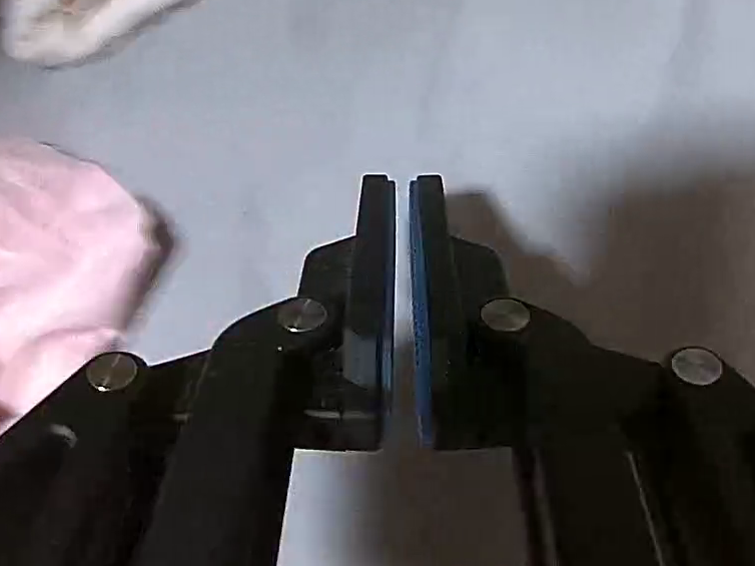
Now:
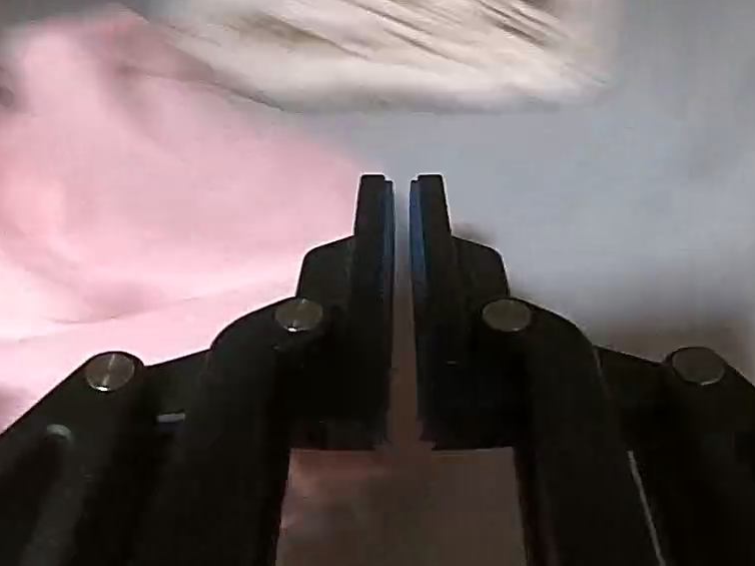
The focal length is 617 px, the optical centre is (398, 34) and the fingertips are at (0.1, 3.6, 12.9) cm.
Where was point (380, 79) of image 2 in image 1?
out of view
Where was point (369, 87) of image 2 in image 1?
[148, 8]
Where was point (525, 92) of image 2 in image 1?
out of view
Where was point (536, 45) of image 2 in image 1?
out of view
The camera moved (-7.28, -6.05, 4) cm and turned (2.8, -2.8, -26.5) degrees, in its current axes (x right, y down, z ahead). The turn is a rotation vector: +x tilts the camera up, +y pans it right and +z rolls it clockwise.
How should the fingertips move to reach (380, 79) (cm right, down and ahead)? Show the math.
Match in image 1: out of view, so can't triangulate
Estimated depth ~ 21.2 cm
Right of the camera = (x - centre x) * depth / focal length = (380 - 398) * 21.2 / 617 = -0.6 cm
Down from the camera = (y - centre y) * depth / focal length = (79 - 34) * 21.2 / 617 = 1.5 cm
Offset = (right, down, depth) - fingertips = (-0.6, 1.5, 21.2) - (0.1, 3.6, 12.9) = (-0.7, -2.1, 8.3) cm
Between the fingers? no
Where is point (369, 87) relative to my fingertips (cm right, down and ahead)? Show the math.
Match in image 1: (148, 8)
Lens distortion: too large to triangulate
Estimated depth ~ 21.2 cm
Right of the camera = (x - centre x) * depth / focal length = (369 - 398) * 21.2 / 617 = -1.0 cm
Down from the camera = (y - centre y) * depth / focal length = (87 - 34) * 21.2 / 617 = 1.8 cm
Offset = (right, down, depth) - fingertips = (-1.0, 1.8, 21.2) - (0.1, 3.6, 12.9) = (-1.1, -1.8, 8.3) cm
Between the fingers? no
